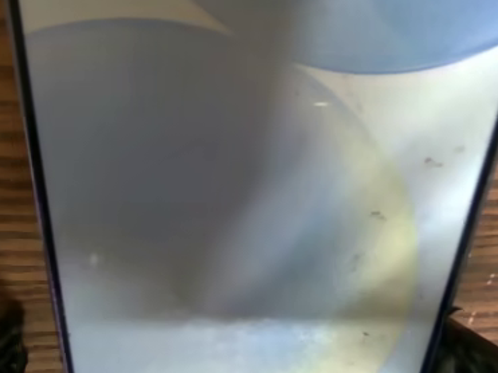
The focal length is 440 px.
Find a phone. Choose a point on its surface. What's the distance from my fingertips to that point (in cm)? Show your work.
Where the fingertips would meet: pixel (202, 341), depth ≈ 9.5 cm
Phone: pixel (269, 85), depth ≈ 6.5 cm
Ahead = object depth - fingertip depth = 6.5 - 9.5 = -3.0 cm
Right of the fingertips ≈ 1.0 cm
Down from the fingertips ≈ -4.9 cm
Total distance = sqrt(ahead^2 + right^2 + down^2) = sqrt((-3.0)^2 + 1.0^2 + (-4.9)^2) = 5.8 cm
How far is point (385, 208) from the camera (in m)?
0.07
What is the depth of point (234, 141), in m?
0.07
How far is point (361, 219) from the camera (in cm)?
7.5
